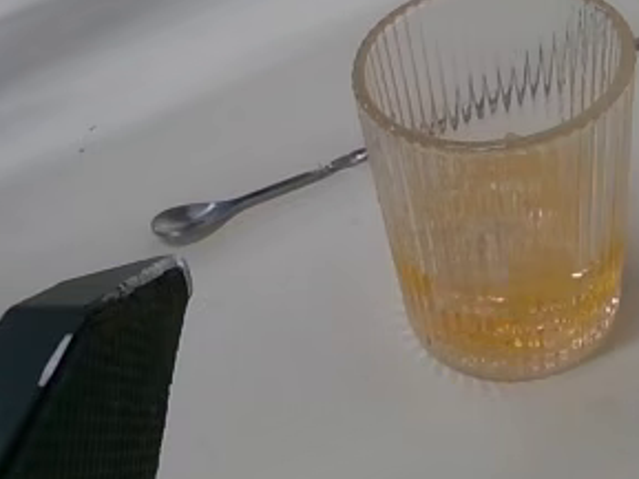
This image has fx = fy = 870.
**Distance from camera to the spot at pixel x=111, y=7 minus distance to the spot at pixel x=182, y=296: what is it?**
The spot at pixel x=111, y=7 is 33.2 centimetres farther back.

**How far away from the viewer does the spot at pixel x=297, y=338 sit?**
I'd say 27.9 centimetres.

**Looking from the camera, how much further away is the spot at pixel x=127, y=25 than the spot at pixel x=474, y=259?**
I'd say 20.2 centimetres.

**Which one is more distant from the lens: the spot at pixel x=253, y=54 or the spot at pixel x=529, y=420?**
It would be the spot at pixel x=253, y=54.

